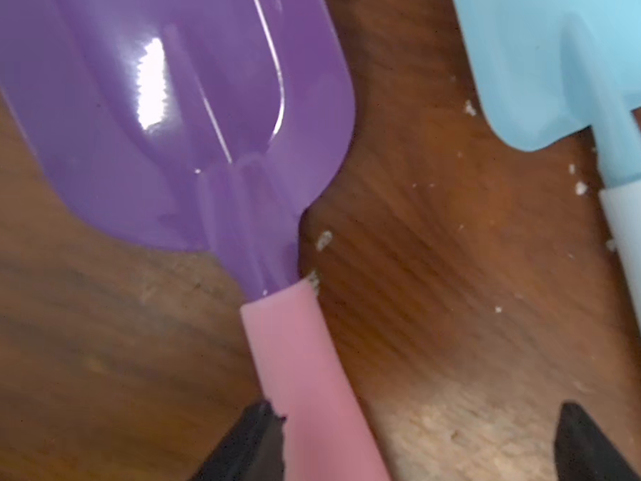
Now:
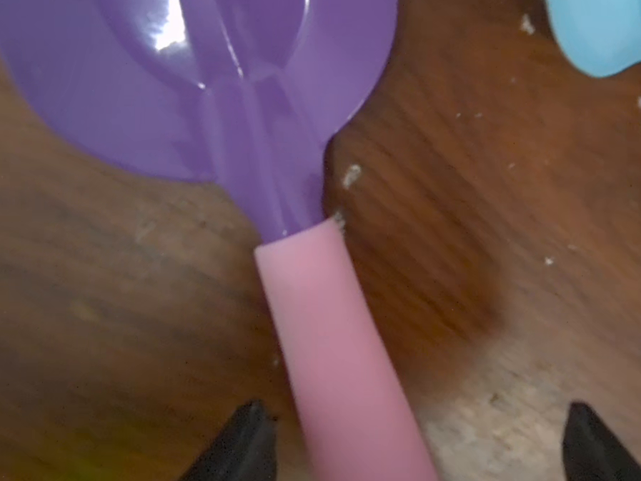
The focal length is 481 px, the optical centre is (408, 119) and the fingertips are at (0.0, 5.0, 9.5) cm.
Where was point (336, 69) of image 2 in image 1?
[307, 153]
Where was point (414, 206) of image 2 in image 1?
[379, 265]
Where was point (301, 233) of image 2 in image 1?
[280, 292]
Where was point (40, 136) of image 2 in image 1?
[63, 217]
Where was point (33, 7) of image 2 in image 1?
[61, 113]
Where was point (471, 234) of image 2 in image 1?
[429, 287]
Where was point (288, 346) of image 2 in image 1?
[269, 389]
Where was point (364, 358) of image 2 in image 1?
[336, 399]
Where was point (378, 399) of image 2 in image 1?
[349, 435]
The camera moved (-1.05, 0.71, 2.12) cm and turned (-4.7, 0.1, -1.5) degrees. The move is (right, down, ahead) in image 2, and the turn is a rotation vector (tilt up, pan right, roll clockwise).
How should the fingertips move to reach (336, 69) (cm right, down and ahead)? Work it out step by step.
Same point in image 1: (307, 153)
Lens distortion: small, but non-square pixels can throw off triangulation
Estimated depth ≈ 10.1 cm
Right of the camera = (x - centre x) · depth / focal length = (336 - 408) · 10.1 / 481 = -1.5 cm
Down from the camera = (y - centre y) · depth / focal length = (69 - 119) · 10.1 / 481 = -1.0 cm
Offset = (right, down, depth) - fingertips = (-1.5, -1.0, 10.1) - (0.0, 5.0, 9.5) = (-1.5, -6.0, 0.6) cm
Between the fingers? no
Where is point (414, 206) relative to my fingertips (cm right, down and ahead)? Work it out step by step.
Same point in image 1: (379, 265)
Lens distortion: small
With the camera's turn undone = (379, 265) rotated by (4.7, -0.1, 1.5) degrees = (376, 222)
Parallax in x = 376 - 414 = -38 px
Pixels from centre = 376 - 408 = -32 px
Depth = (focal length · move right - pixels from centre · move ahead) / parallax = (481 · (-1.05) - (-32) · 2.12) / (-38) = (-505.05 - (-67.84)) / (-38) = -437.21 / (-38) = 11.5 cm
Right of the camera = (x - centre x) · depth / focal length = (414 - 408) · 11.5 / 481 = 0.1 cm
Down from the camera = (y - centre y) · depth / focal length = (206 - 119) · 11.5 / 481 = 2.1 cm
Offset = (right, down, depth) - fingertips = (0.1, 2.1, 11.5) - (0.0, 5.0, 9.5) = (0.1, -2.9, 2.0) cm
Between the fingers? no
